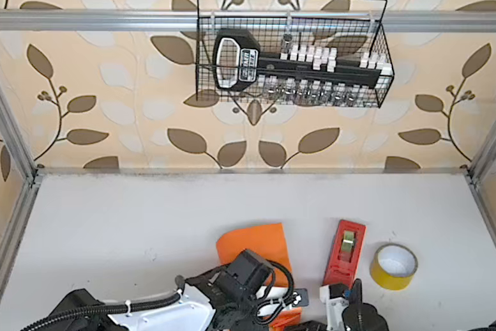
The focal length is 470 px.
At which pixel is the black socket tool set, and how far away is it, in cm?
(299, 73), 85.7 cm
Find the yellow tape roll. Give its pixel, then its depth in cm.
(393, 266), 103.1 cm
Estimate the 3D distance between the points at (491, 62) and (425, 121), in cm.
17.8
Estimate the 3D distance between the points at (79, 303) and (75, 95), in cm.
72.4
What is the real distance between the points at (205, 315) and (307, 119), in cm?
66.6
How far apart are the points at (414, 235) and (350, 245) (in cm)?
21.0
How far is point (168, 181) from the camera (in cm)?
121.4
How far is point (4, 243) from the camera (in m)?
1.15
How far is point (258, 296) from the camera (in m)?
0.75
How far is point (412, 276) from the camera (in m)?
0.99
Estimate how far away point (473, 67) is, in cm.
102.6
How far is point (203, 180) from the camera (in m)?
1.21
